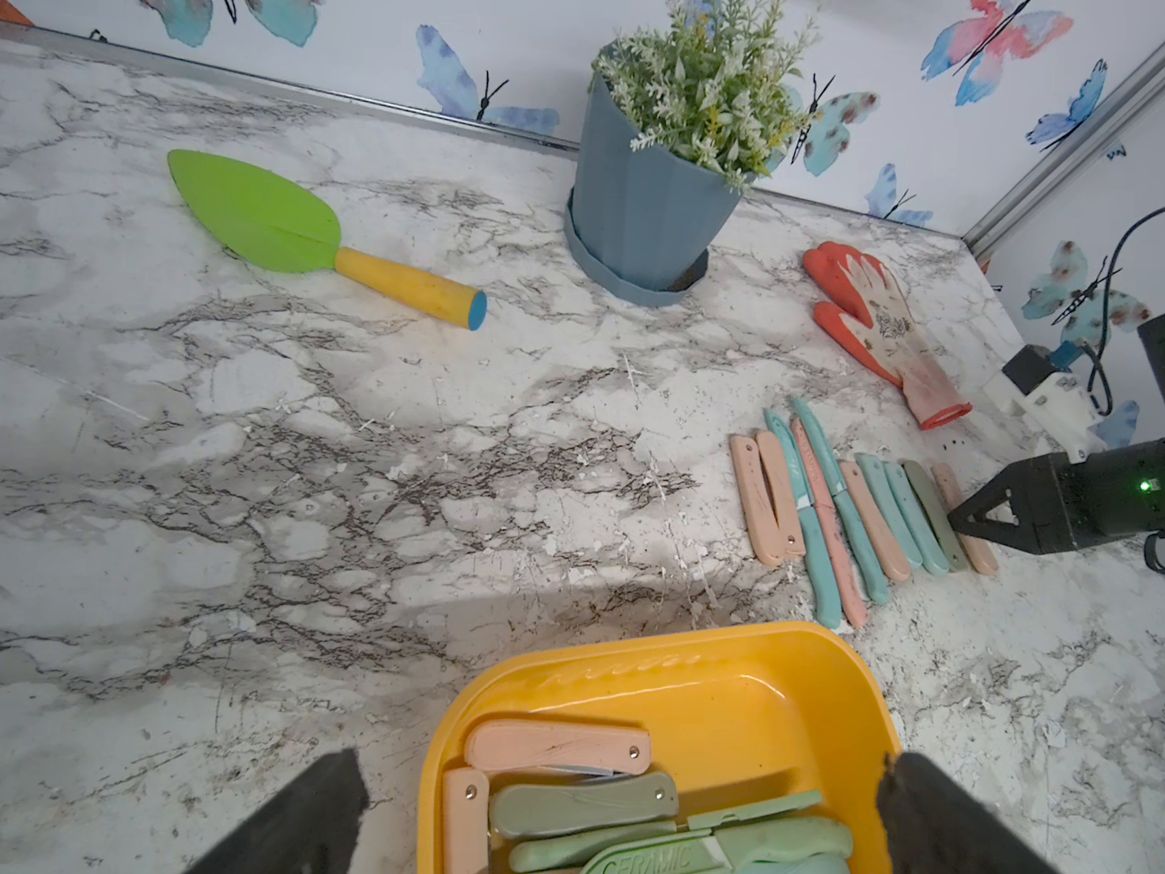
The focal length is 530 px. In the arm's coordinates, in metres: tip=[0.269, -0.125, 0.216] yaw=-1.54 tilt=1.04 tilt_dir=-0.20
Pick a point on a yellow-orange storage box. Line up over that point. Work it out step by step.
Yellow-orange storage box: at (706, 698)
Going straight down, the gripper lands at: (466, 797)
Error right in the picture: about 0.140 m
Error up in the picture: about 0.050 m
Picture right, in the arm's axes = (cos(yaw), sin(yaw)) = (cos(-1.54), sin(-1.54)) = (0.031, -1.000)
Picture up, in the arm's axes = (-sin(yaw), cos(yaw)) = (1.000, 0.031)
Move = error right * picture right + error up * picture up = 0.140 * (0.031, -1.000) + 0.050 * (1.000, 0.031) = (0.054, -0.138) m
New position = tip + move = (0.269, -0.125) + (0.054, -0.138) = (0.323, -0.263) m
Distance to move = sqrt(0.054^2 + (-0.138)^2) = 0.148 m
Lined up already (within 0.02 m)? 0.148 >= 0.02, so no
